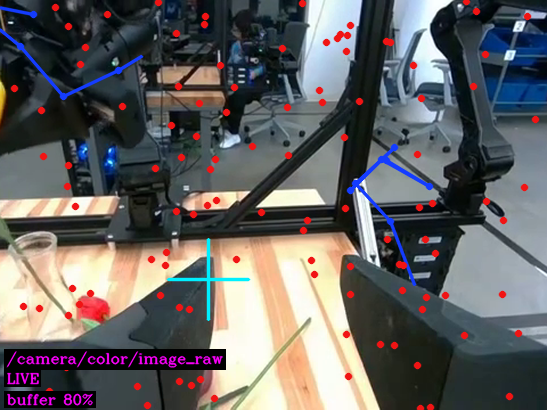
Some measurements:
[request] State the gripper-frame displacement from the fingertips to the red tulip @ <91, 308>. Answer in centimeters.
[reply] left by 20.6 / down by 21.9 / forward by 29.2
